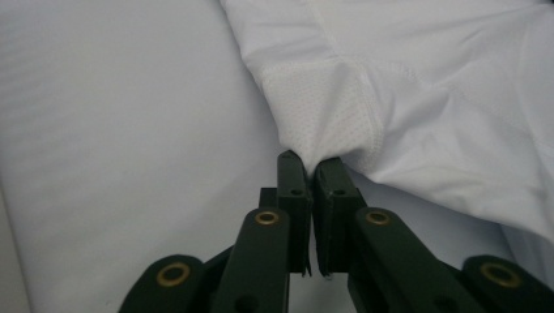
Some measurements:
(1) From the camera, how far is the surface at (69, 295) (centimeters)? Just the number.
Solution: 11
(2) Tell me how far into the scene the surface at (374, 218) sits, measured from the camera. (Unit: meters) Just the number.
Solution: 0.07
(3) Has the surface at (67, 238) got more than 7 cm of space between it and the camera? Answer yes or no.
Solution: yes
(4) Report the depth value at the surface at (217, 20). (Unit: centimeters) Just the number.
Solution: 20
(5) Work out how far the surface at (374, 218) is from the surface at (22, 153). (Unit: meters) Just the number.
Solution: 0.18
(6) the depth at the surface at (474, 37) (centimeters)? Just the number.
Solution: 17
